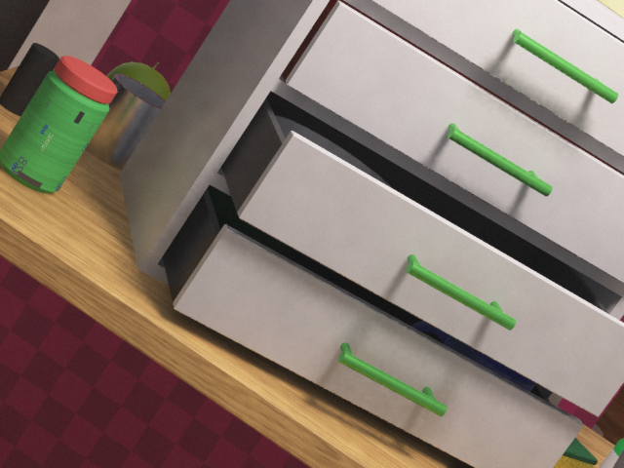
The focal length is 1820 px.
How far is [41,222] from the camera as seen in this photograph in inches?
62.54

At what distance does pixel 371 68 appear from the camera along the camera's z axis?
158.6 centimetres

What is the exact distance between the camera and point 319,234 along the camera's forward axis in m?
1.534

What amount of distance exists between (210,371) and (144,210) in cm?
23.1

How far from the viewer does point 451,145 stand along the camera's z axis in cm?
162.5

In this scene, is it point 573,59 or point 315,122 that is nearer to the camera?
point 573,59

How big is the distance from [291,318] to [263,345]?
0.034 metres

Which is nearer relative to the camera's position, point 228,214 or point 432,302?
point 432,302

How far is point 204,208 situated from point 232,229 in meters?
0.091

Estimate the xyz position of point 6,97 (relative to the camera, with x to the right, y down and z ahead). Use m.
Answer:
(-0.306, -0.137, 1.827)

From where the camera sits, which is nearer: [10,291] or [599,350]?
[599,350]

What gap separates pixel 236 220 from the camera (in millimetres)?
1805

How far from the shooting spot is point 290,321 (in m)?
1.571

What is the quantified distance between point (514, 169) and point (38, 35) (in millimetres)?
3060

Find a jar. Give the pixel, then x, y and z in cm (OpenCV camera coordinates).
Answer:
(57, 125), at (-22.8, -9.7, 162.9)

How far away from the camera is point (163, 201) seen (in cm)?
166.9

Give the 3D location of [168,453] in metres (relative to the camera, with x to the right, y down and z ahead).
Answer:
(-0.199, 0.305, 2.526)

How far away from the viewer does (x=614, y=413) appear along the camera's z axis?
312.7 cm
